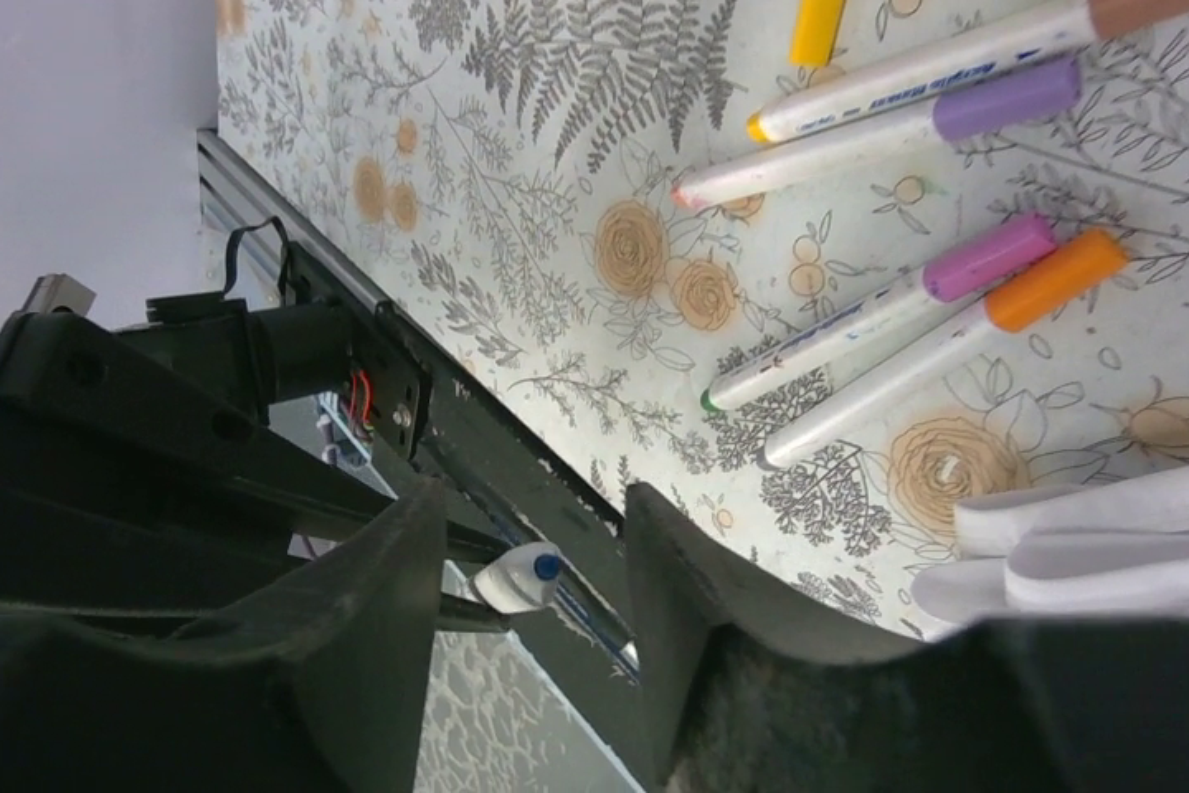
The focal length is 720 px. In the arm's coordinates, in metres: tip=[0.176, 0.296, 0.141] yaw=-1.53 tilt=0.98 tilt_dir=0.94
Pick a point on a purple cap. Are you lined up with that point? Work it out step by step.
Purple cap: at (1029, 94)
Spot straight below the gripper: (859, 365)
Gap right in the picture: about 0.037 m
Gap up in the picture: about 0.080 m
Picture right, in the arm's axes = (cos(yaw), sin(yaw)) = (cos(-1.53), sin(-1.53)) = (0.041, -0.999)
Picture up, in the arm's axes = (-sin(yaw), cos(yaw)) = (0.999, 0.041)
Move = gap right * picture right + gap up * picture up = 0.037 * (0.041, -0.999) + 0.080 * (0.999, 0.041) = (0.081, -0.034) m
Goal = tip + move = (0.176, 0.296) + (0.081, -0.034) = (0.257, 0.262) m
Length of the move = sqrt(0.081^2 + (-0.034)^2) = 0.088 m
Lined up (within 0.02 m)? 0.088 >= 0.02, so no
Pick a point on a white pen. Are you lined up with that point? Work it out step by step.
White pen: at (1044, 32)
Spot straight below the gripper: (859, 365)
Gap right in the picture: about 0.038 m
Gap up in the picture: about 0.094 m
Picture right, in the arm's axes = (cos(yaw), sin(yaw)) = (cos(-1.53), sin(-1.53)) = (0.041, -0.999)
Picture up, in the arm's axes = (-sin(yaw), cos(yaw)) = (0.999, 0.041)
Move = gap right * picture right + gap up * picture up = 0.038 * (0.041, -0.999) + 0.094 * (0.999, 0.041) = (0.095, -0.034) m
Goal = tip + move = (0.176, 0.296) + (0.095, -0.034) = (0.271, 0.262) m
Length of the move = sqrt(0.095^2 + (-0.034)^2) = 0.101 m
Lined up (within 0.02 m)? 0.101 >= 0.02, so no
